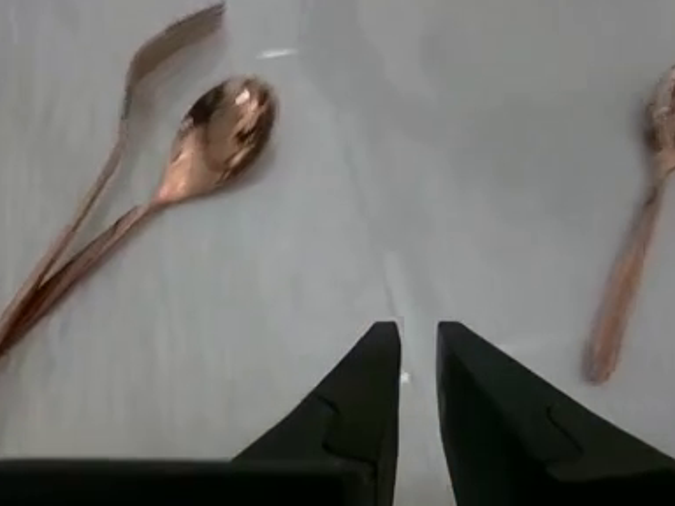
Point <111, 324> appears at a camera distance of 8 inches.
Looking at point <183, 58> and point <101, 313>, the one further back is point <183, 58>.
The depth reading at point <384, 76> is 10 inches.
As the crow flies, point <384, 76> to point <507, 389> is 8 inches.
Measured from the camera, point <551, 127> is 10 inches away.
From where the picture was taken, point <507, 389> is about 3 inches away.
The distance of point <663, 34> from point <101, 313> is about 11 inches.
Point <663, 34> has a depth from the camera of 11 inches.
